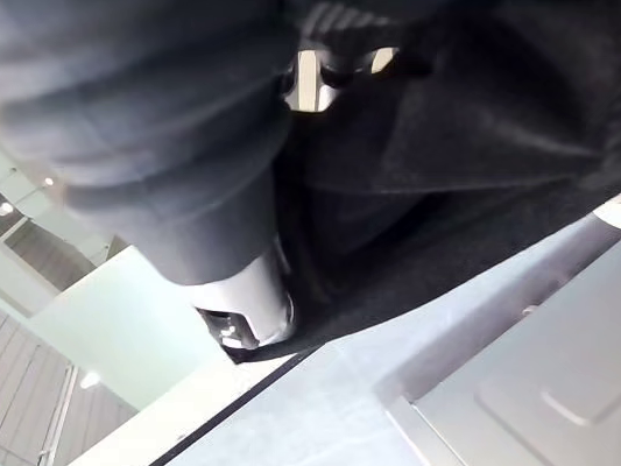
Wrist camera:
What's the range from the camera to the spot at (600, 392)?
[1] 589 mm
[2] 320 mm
2
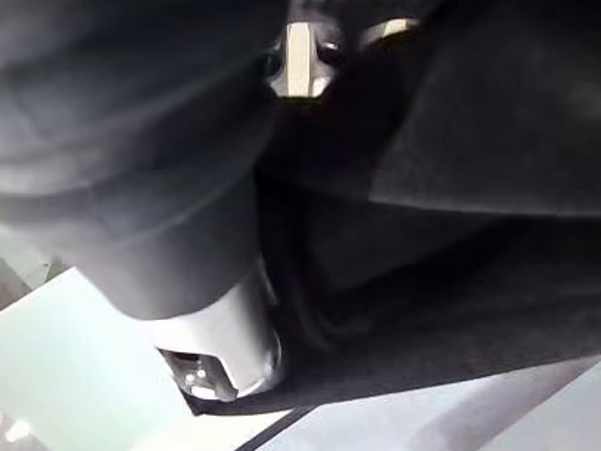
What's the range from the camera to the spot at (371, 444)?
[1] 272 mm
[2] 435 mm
2
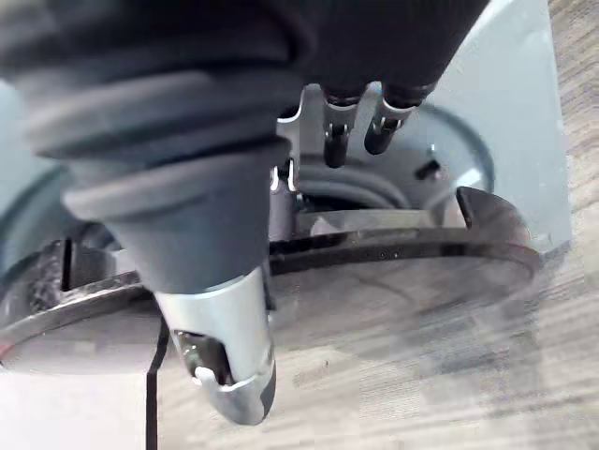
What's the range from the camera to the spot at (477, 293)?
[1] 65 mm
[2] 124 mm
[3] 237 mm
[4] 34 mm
3
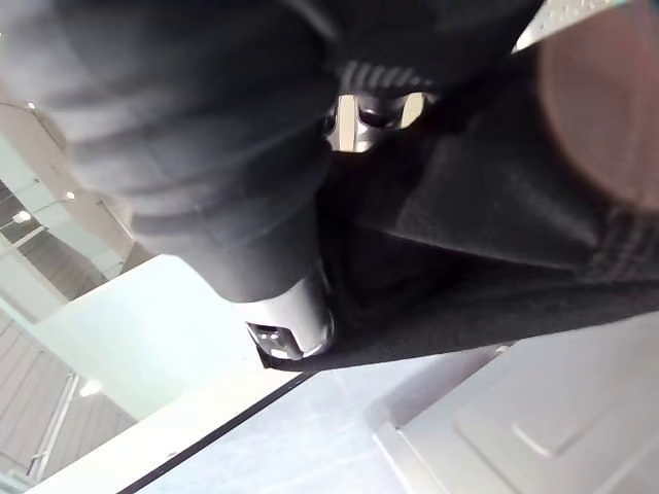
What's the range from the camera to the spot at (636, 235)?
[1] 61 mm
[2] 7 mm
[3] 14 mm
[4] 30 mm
1
